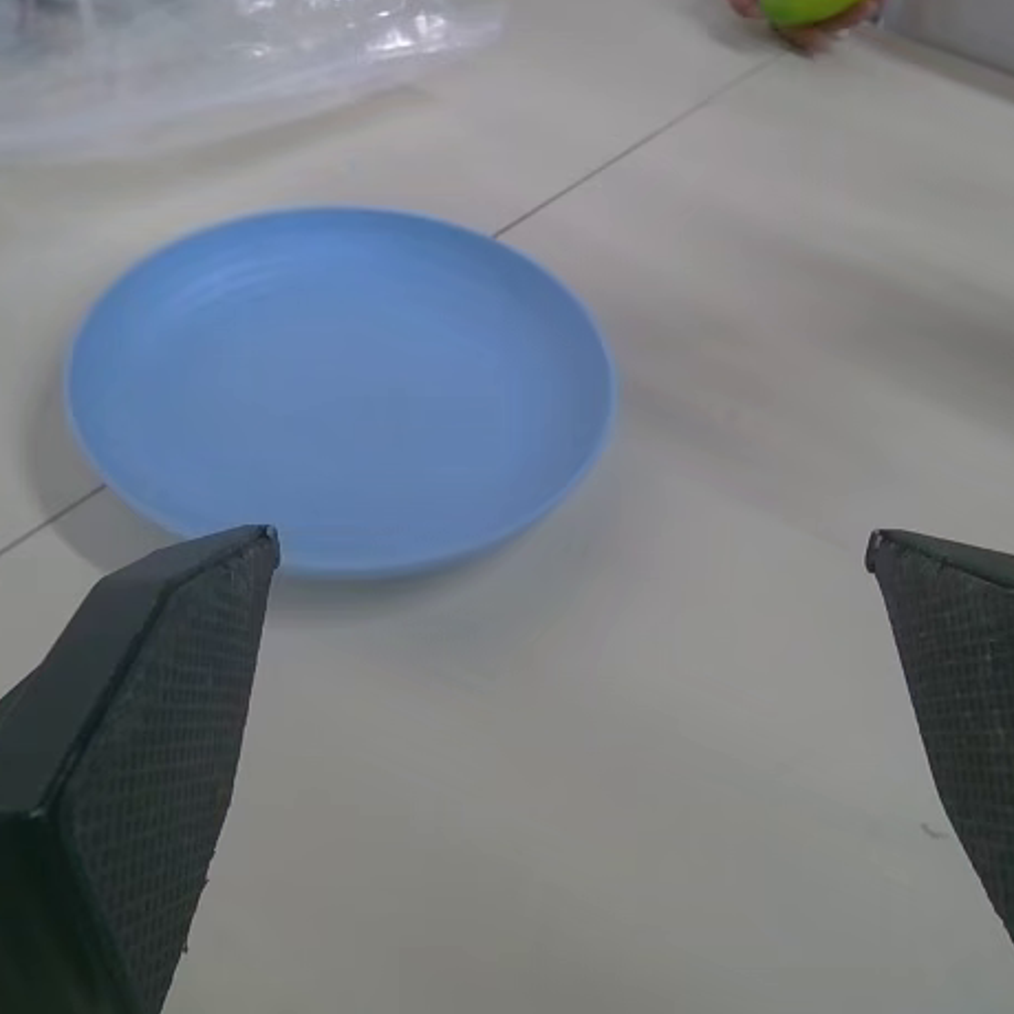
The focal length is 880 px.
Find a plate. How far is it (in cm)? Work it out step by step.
Position in the image: (338, 384)
Opposite edges: (67, 391), (616, 391)
Apparent span = 616 - 67 = 549 px
Physical span ~ 18.4 cm
Distance = focal length * physical span / apparent span = 880 * 18.4 / 549 = 29.5 cm
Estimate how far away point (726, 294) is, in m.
0.396
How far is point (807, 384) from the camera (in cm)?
35.8
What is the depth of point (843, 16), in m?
0.582
